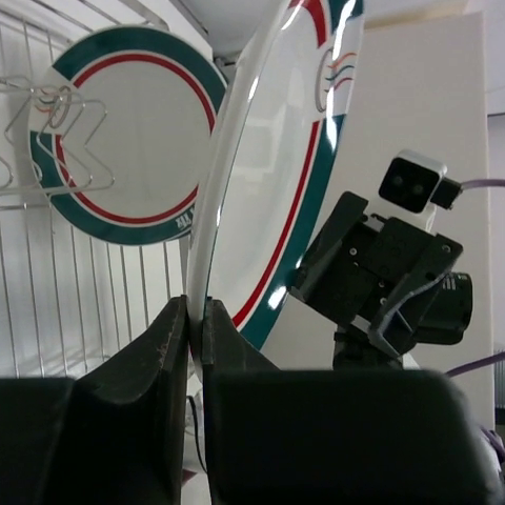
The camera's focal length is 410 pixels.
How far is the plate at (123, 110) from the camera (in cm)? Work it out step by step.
Actual size ≈ 19.4 cm
Opposite edges: (94, 235), (145, 27)
Size in the image = √((145 - 94)² + (235 - 27)²) = 214 px
Distance from the camera = focal length × actual size / size in the image = 410 × 19.4 / 214 = 37.2 cm
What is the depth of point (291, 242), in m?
0.26
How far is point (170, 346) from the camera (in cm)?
9.5
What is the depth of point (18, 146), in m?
0.39
